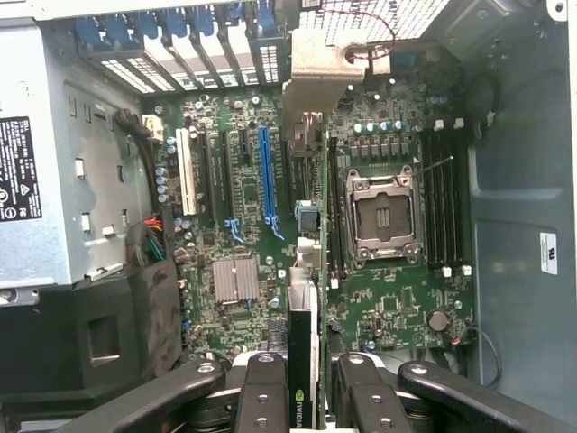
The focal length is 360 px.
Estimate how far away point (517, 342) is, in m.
0.304
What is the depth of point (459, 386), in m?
0.091
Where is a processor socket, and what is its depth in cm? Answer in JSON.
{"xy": [383, 221], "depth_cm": 36.6}
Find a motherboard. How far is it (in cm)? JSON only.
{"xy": [243, 188], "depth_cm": 36.7}
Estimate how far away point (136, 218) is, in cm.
33.1
